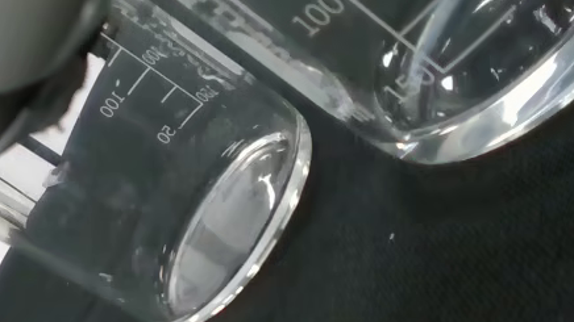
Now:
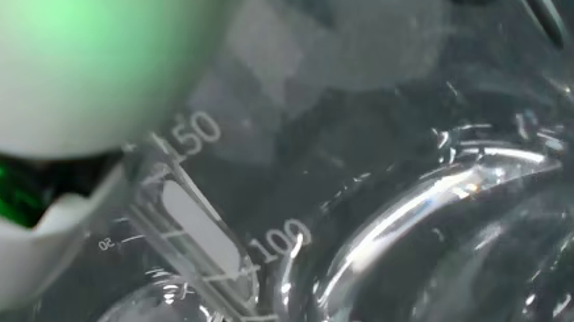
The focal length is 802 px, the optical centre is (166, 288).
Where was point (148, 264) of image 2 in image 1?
[220, 138]
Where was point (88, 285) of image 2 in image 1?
[157, 189]
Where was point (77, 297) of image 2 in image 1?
[147, 207]
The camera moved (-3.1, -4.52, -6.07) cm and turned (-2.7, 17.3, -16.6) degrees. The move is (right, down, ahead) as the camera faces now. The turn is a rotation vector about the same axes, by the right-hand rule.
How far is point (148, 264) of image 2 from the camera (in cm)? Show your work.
Same point in image 1: (220, 138)
Lens distortion: small
Corrected for the turn = (220, 138) rotated by (2.7, -17.3, 16.6) degrees = (25, 83)
Parallax in y = 83 - 264 = -181 px
Pixels from centre = 83 - 288 = -205 px
Depth = (focal length · move down - pixels from centre · move ahead) / parallax = (802 · (-4.52) - (-205) · (-6.07)) / (-181) = (-3625.04 - 1244.35) / (-181) = -4869.39 / (-181) = 26.9 cm
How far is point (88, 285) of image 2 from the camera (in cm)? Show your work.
Same point in image 1: (157, 189)
Lens distortion: small
Corrected for the turn = (157, 189) rotated by (2.7, -17.3, 16.6) degrees = (-54, 111)
Parallax in y = 111 - 285 = -174 px
Pixels from centre = 111 - 288 = -177 px
Depth = (focal length · move down - pixels from centre · move ahead) / parallax = (802 · (-4.52) - (-177) · (-6.07)) / (-174) = (-3625.04 - 1074.39) / (-174) = -4699.43 / (-174) = 27.0 cm
